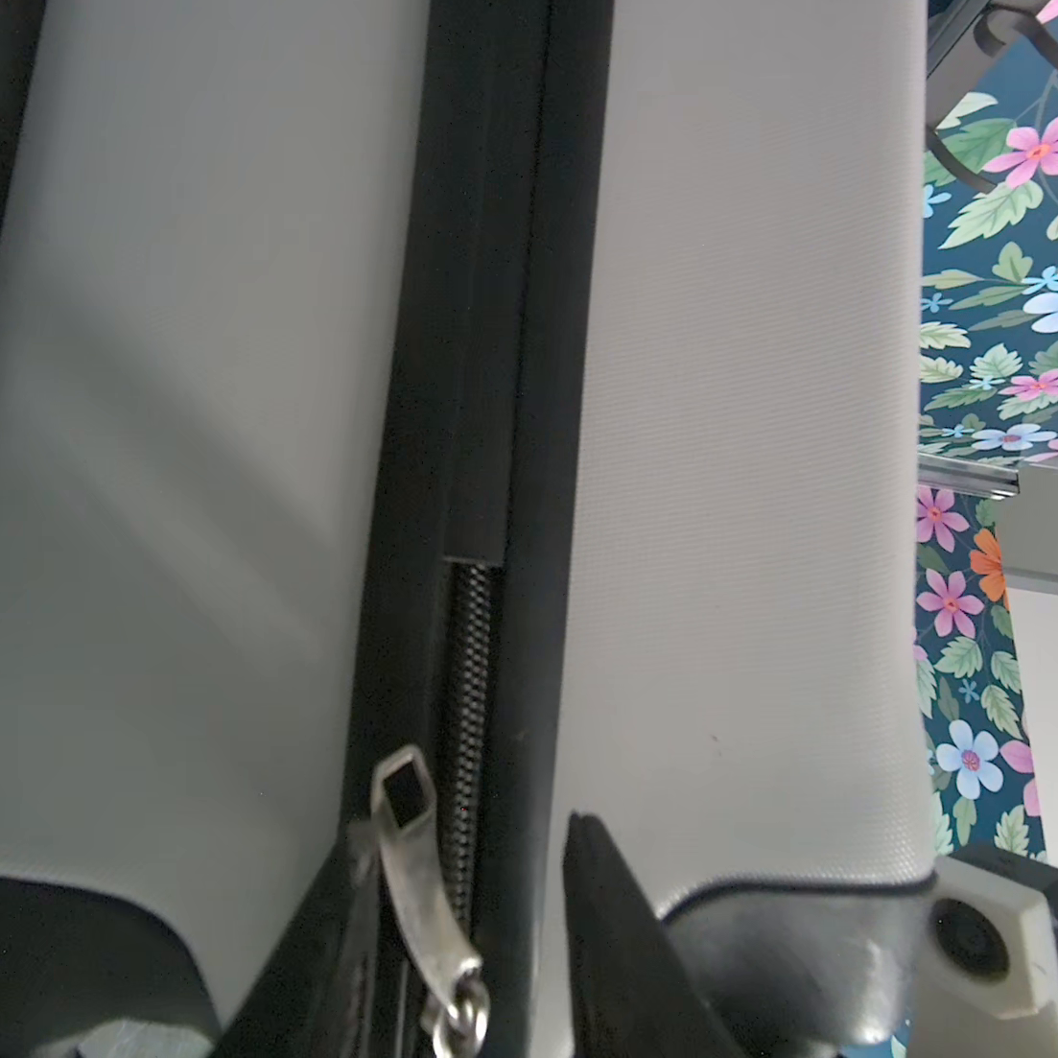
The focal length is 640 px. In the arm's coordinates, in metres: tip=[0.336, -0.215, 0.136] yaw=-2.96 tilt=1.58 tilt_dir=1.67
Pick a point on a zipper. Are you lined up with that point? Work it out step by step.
Zipper: pixel (469, 666)
Going straight down, the gripper lands at: (429, 853)
Gap right in the image ≈ 0.016 m
Gap up in the image ≈ -0.020 m (measured in the arm's xy plane; from this camera angle, the point appears above the landing spot)
Image right, in the arm's axes = (cos(yaw), sin(yaw)) = (cos(-2.96), sin(-2.96)) = (-0.984, -0.181)
Image up, in the arm's axes = (-sin(yaw), cos(yaw)) = (0.181, -0.984)
Move = gap right · image right + gap up · image up = 0.016 · (-0.984, -0.181) + (-0.020) · (0.181, -0.984) = (-0.019, 0.017) m
Goal = tip + move = (0.336, -0.215) + (-0.019, 0.017) = (0.317, -0.198) m
Distance to move = √((-0.019)² + 0.017²) = 0.025 m
Lined up (within 0.02 m)? 0.025 ≥ 0.02, so no
